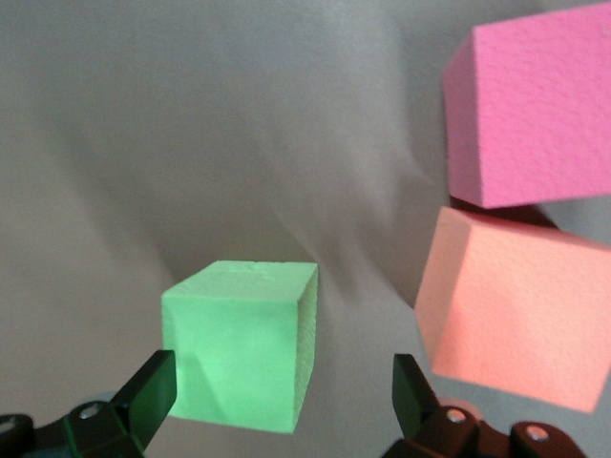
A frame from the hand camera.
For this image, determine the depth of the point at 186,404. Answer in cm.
15.9 centimeters
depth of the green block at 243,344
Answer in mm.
151 millimeters
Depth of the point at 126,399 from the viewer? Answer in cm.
11.5 centimeters
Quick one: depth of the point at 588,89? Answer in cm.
11.7 centimeters
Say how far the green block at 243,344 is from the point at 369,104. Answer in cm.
12.8 centimeters
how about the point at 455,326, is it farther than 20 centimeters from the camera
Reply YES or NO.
NO
